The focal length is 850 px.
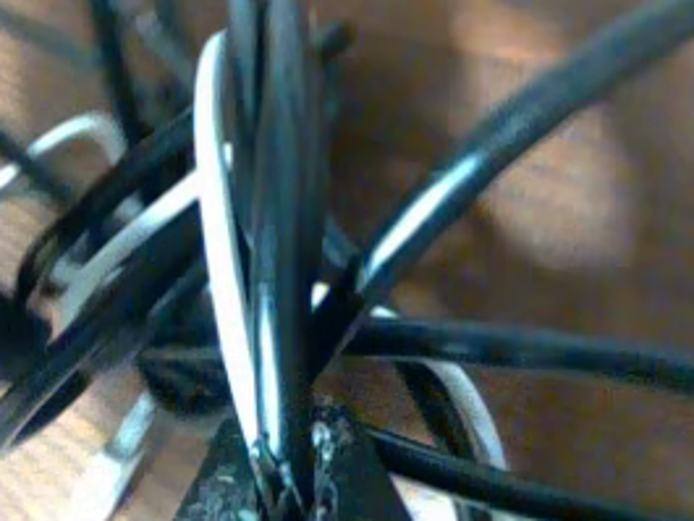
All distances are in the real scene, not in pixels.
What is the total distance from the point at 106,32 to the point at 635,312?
0.125m

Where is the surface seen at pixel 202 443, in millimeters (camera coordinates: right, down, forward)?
(-25, 32, 149)

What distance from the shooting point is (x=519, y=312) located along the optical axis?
0.128 metres

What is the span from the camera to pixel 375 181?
0.472ft

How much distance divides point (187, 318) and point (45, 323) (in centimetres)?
2.4

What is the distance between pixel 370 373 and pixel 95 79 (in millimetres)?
96

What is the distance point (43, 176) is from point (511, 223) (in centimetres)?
10.7

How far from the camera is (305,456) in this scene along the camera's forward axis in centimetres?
8.4

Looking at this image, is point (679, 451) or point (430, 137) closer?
point (679, 451)

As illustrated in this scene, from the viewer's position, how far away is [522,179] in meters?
0.132

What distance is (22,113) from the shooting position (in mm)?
193

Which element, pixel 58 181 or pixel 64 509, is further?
pixel 58 181

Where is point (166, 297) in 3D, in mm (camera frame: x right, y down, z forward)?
(-26, 5, 120)

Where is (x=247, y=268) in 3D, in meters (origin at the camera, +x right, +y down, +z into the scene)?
(-0.011, 0.001, 0.094)

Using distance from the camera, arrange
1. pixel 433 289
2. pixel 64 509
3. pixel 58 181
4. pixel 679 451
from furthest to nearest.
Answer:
pixel 58 181
pixel 64 509
pixel 433 289
pixel 679 451

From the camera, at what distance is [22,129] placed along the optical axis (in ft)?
0.629

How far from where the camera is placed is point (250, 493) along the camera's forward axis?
7.7 cm

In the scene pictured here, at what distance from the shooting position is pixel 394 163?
0.143 metres

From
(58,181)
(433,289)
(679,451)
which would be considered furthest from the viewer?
(58,181)

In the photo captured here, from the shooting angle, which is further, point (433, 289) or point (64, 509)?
point (64, 509)

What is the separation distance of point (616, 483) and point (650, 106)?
0.173 feet

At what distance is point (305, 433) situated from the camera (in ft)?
0.285

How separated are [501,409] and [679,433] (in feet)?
0.077
